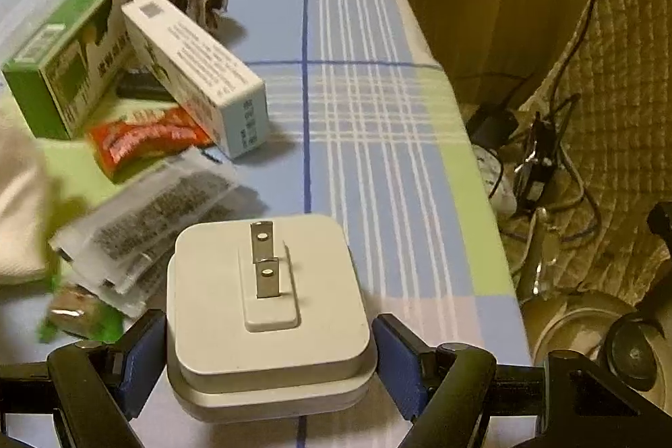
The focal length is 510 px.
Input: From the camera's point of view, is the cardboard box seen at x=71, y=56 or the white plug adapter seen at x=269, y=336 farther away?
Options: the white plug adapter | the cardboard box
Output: the cardboard box
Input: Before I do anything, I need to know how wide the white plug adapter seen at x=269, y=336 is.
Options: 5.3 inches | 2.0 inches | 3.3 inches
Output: 2.0 inches
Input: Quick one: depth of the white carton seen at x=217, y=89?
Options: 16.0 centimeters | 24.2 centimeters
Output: 24.2 centimeters
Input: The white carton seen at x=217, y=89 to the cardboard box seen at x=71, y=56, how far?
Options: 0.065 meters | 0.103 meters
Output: 0.103 meters
